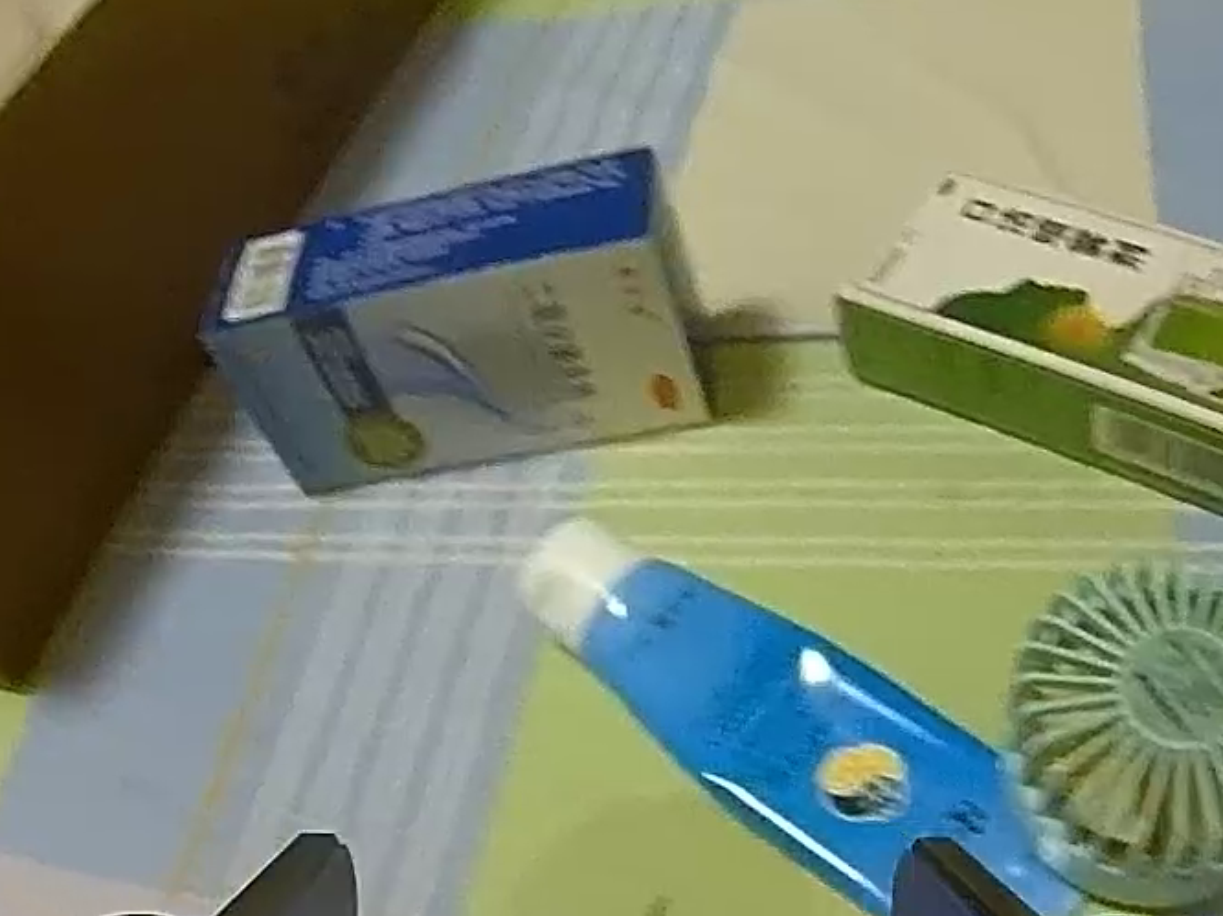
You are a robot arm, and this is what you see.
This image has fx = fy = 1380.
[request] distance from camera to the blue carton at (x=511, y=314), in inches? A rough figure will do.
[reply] Approximately 13 in.
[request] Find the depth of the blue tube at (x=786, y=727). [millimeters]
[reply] Close to 289 mm.
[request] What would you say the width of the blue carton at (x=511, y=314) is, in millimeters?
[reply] Probably around 73 mm.
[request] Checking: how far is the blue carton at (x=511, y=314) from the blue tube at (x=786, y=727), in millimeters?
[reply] Roughly 123 mm.
